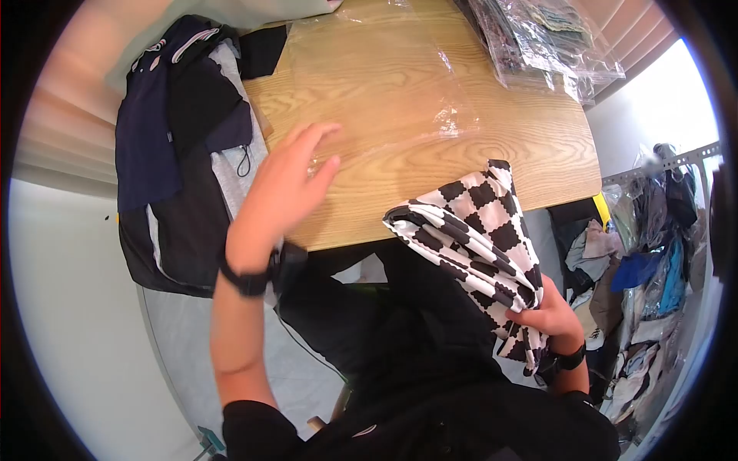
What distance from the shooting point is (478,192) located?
296mm

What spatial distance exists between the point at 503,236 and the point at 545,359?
8.45 inches

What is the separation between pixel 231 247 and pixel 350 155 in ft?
0.75

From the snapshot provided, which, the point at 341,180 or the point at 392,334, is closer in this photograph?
the point at 341,180

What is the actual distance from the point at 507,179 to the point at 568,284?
1.06 metres

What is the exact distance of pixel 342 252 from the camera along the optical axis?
0.52m

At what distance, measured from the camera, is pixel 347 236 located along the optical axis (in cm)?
34.9

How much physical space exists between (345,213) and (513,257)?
0.24 meters

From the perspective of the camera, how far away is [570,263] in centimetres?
82.2

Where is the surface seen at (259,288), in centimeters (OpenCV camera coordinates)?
(-11.6, 6.8, 21.7)

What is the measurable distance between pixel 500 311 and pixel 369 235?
0.714ft

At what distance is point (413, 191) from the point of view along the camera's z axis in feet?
1.15

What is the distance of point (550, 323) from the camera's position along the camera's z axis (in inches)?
8.50

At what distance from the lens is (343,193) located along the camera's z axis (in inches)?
14.03

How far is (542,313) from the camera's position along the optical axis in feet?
0.73

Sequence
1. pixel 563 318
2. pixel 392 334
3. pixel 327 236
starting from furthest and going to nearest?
pixel 392 334 > pixel 327 236 > pixel 563 318

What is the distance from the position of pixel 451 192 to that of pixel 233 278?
0.957 feet

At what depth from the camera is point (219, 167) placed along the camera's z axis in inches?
13.01

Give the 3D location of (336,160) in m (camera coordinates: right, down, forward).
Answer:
(-0.041, -0.070, 0.261)

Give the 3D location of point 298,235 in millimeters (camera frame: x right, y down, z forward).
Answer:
(-114, 21, 350)

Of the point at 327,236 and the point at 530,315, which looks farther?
the point at 327,236

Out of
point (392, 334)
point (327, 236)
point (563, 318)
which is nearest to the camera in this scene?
point (563, 318)

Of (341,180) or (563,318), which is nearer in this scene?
(563,318)
